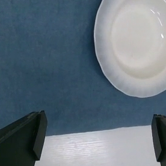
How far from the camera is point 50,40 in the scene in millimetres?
357

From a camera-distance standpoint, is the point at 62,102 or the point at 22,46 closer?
the point at 22,46

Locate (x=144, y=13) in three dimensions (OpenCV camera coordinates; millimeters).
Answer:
(110, -124, 417)

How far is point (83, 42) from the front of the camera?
1.247 ft

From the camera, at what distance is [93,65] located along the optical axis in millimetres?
394

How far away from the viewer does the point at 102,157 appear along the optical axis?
43.4 cm

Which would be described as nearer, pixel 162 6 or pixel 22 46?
pixel 22 46

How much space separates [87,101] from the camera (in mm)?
398

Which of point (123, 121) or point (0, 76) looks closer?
point (0, 76)

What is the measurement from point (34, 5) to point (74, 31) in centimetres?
6.9

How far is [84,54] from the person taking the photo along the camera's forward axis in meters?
0.384

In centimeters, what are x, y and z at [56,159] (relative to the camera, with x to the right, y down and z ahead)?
(-4.3, 12.7, 39.6)

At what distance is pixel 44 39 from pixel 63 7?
57 millimetres

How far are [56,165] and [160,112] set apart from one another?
0.766 feet

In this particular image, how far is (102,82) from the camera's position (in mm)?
406

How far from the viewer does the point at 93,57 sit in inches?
15.41

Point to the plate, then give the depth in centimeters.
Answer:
(143, 32), 42.3 centimeters
